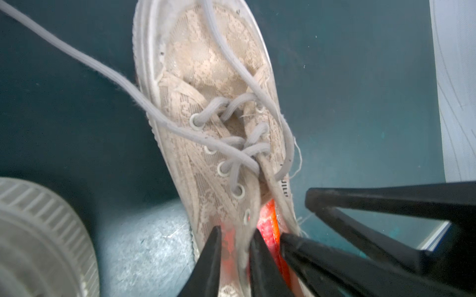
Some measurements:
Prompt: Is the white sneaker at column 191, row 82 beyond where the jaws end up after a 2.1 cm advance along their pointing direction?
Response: Yes.

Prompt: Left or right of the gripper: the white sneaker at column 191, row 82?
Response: Looks like left.

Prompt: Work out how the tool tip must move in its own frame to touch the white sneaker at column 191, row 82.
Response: Move 2.8 cm left, 7.5 cm up and 4.5 cm forward.

